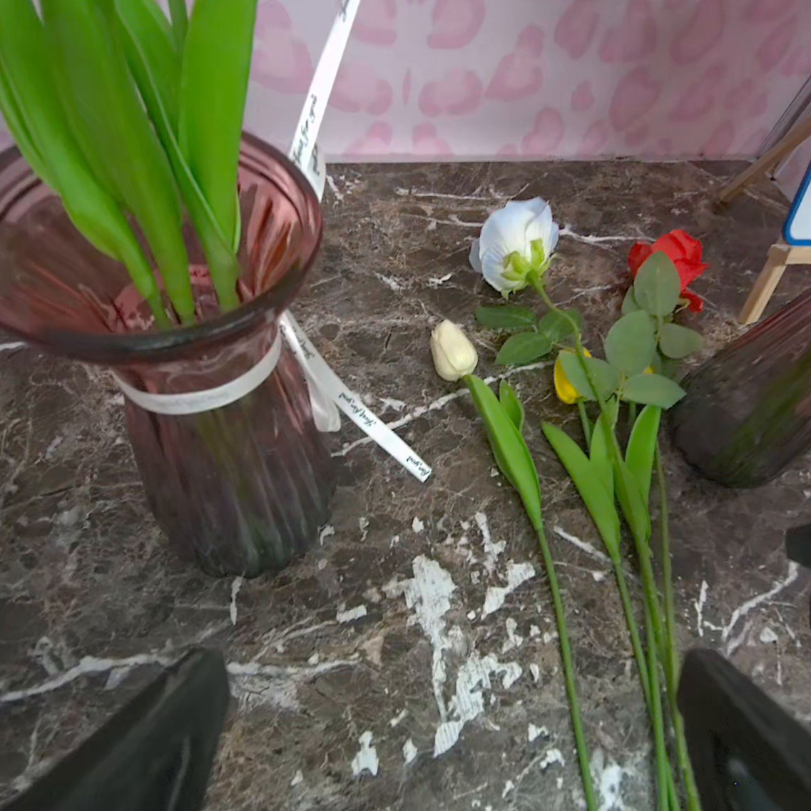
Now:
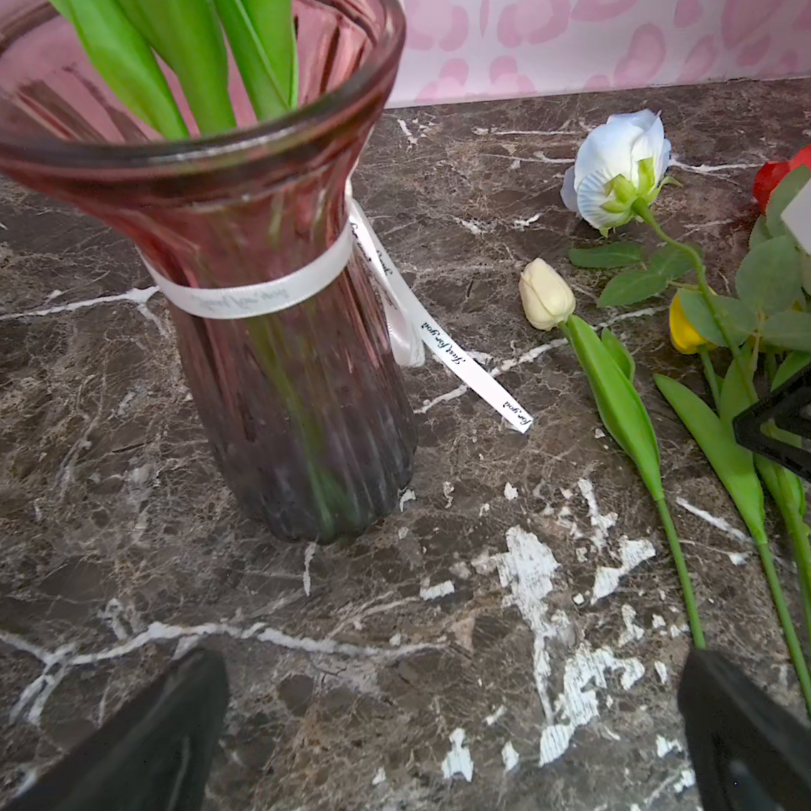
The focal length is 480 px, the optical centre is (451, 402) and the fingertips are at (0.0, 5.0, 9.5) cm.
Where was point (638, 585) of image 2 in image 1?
[519, 601]
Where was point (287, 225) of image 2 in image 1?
[231, 354]
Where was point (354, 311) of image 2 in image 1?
[280, 391]
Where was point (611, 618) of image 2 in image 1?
[497, 629]
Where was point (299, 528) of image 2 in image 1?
[227, 565]
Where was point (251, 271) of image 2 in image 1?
[200, 383]
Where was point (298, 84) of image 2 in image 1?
[241, 238]
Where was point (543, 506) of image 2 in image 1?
[445, 537]
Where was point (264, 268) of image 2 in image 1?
[211, 380]
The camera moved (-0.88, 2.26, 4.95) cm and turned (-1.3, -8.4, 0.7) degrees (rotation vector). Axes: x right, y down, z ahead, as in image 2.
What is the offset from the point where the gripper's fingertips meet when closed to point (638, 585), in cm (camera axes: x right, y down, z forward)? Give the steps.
Match in image 1: (519, 601)
Lens distortion: small
Without the rotation = (519, 601) rotated by (1.3, 8.4, -0.7) degrees = (594, 593)
Shift in x = 594 - 638 = -44 px
Pixels from centre = 594 - 451 = 143 px
Depth = (focal length × move right - pixels from centre × move ahead) / shift = (480 × (-0.88) - 143 × 4.95) / (-44) = (-422.4 - 707.85) / (-44) = -1130.25 / (-44) = 25.7 cm
Right of the camera ≈ 10.0 cm
Down from the camera ≈ 9.2 cm
From the fingertips = (right, down, depth) - fingertips = (10.0, 9.2, 25.7) - (0.0, 5.0, 9.5) = (10.0, 4.2, 16.2) cm
Between the fingers? no
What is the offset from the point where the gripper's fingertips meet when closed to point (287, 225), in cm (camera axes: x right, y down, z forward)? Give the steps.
Match in image 1: (231, 354)
Lens distortion: small
Without the rotation = (231, 354) rotated by (1.3, 8.4, -0.7) degrees = (310, 348)
Shift in y = 348 - 225 = 123 px
Pixels from centre = 348 - 402 = -54 px
Depth = (focal length × move down - pixels from centre × move ahead) / shift = (480 × 2.26 - (-54) × 4.95) / 123 = (1084.8 - (-267.3)) / 123 = 1352.1 / 123 = 11.0 cm
Right of the camera ≈ -3.8 cm
Down from the camera ≈ -3.8 cm
From the fingertips = (right, down, depth) - fingertips = (-3.8, -3.8, 11.0) - (0.0, 5.0, 9.5) = (-3.8, -8.8, 1.5) cm
Between the fingers? no
